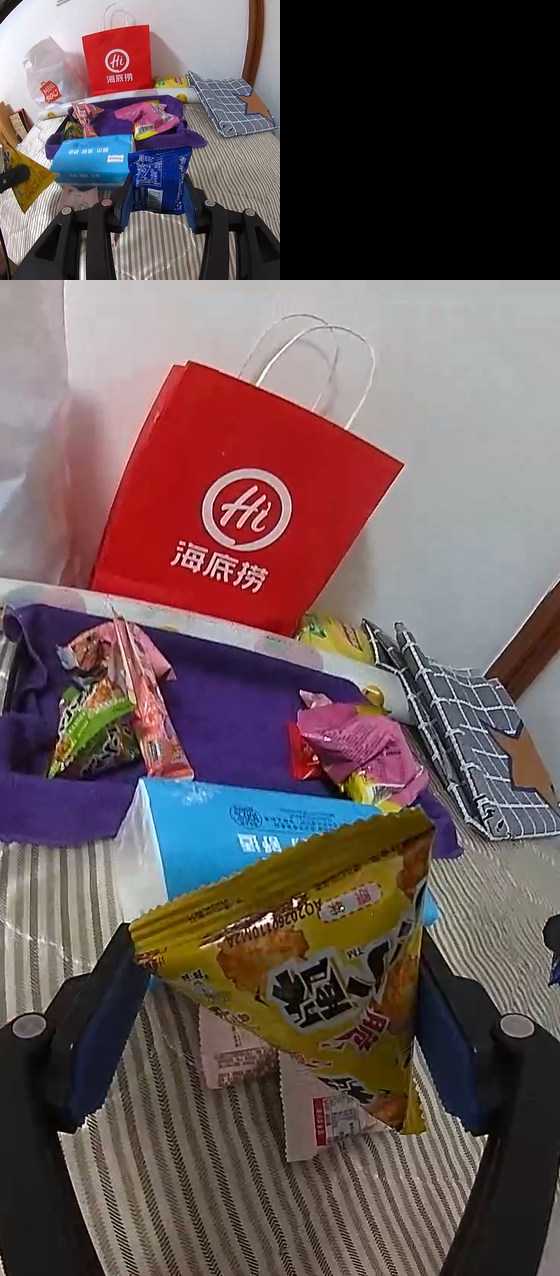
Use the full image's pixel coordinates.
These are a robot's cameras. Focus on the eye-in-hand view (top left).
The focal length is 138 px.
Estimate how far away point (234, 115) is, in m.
0.349
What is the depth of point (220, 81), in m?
0.474
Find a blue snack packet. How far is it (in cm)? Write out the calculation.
Position in the image: (160, 179)
Edges: (131, 179), (185, 180)
Apparent size = sqrt((185 - 131)^2 + (180 - 179)^2) = 54 px
Real size: about 4.1 cm
Depth = focal length * real size / apparent size = 138 * 4.1 / 54 = 10.5 cm
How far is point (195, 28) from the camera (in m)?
0.389
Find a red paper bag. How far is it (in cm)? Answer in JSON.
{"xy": [117, 64], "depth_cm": 39.0}
